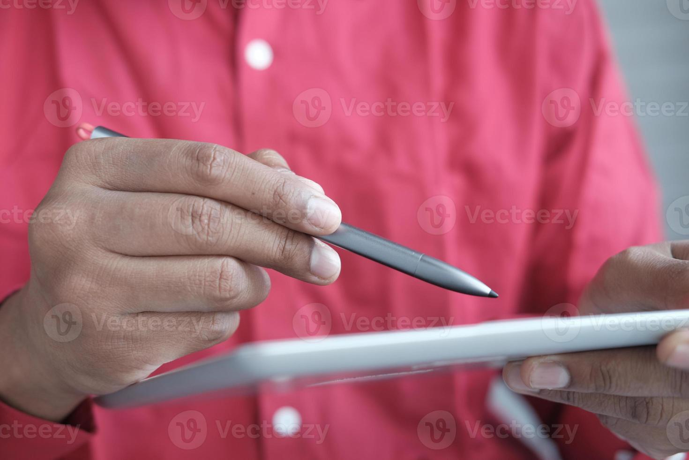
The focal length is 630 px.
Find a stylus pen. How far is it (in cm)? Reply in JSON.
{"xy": [388, 253], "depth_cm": 19.3}
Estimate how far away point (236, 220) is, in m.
0.191
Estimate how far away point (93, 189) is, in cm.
19.8
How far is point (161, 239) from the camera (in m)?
0.191
